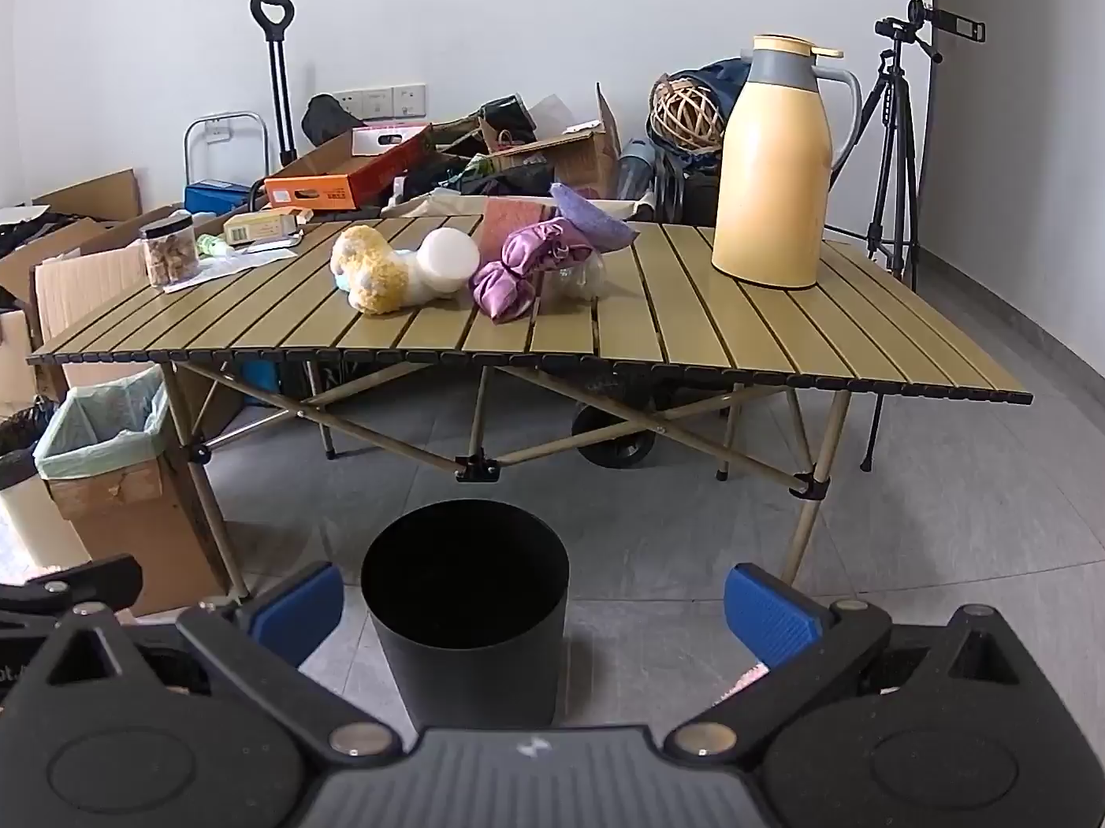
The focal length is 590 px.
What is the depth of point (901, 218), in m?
1.023
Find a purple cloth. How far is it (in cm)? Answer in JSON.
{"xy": [532, 250], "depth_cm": 51.7}
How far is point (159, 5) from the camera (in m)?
1.125
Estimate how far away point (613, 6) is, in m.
1.176
